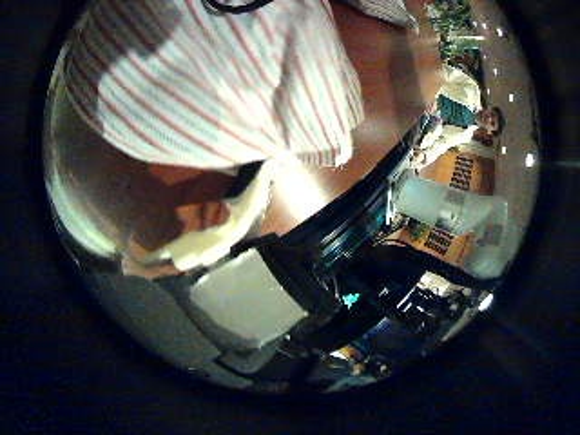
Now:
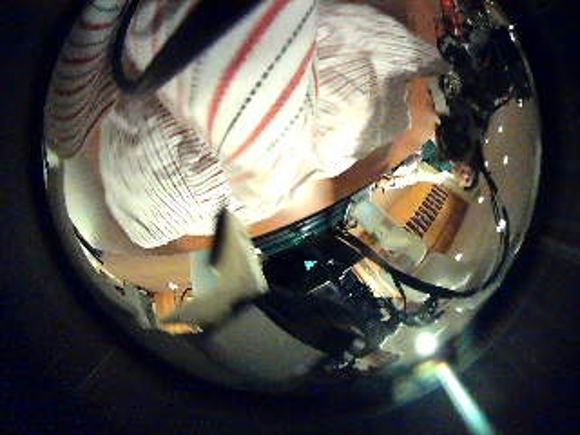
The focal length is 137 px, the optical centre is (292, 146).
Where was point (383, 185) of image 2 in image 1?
[415, 165]
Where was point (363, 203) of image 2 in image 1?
[407, 184]
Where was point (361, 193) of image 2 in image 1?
[398, 167]
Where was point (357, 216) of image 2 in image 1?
[403, 205]
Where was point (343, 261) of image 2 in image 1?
[401, 281]
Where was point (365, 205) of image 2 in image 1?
[411, 185]
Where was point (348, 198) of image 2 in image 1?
[384, 180]
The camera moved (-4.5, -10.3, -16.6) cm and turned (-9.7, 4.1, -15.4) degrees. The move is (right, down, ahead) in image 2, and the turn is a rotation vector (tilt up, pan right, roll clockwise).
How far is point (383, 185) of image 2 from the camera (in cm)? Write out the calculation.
In image 1: (415, 165)
Lens distortion: too large to triangulate
Estimated depth ~ 87.7 cm
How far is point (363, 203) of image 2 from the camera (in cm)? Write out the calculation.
In image 1: (407, 184)
Lens distortion: too large to triangulate
Estimated depth ~ 43.8 cm
